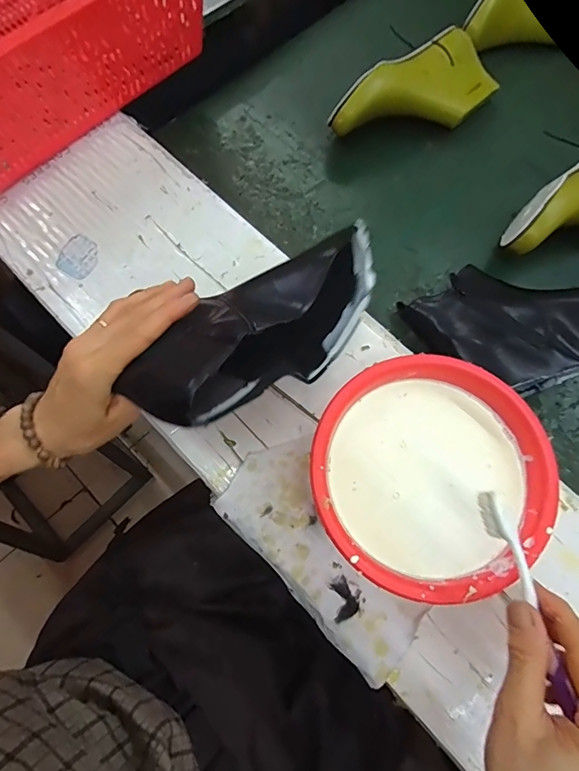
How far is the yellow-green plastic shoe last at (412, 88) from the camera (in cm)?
57.4
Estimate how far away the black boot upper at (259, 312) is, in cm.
35.1
